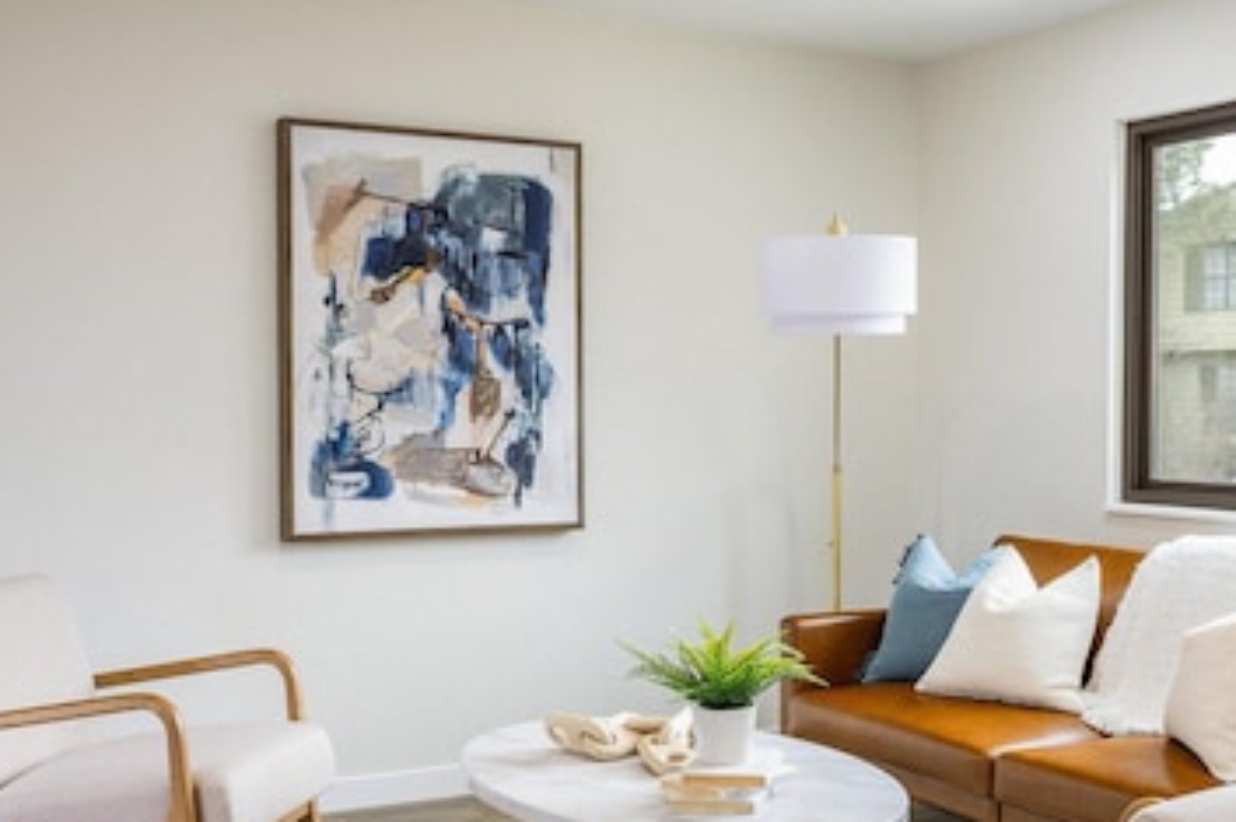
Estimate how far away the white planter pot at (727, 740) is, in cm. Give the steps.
Endpoints: (691, 730), (755, 730)
Actual size ≈ 13.1 cm
Size in the image = 755 - 691 = 64 px
Focal length ≈ 1710 px
Depth = focal length * actual size / size in the image = 1710 * 13.1 / 64 = 350.0 cm
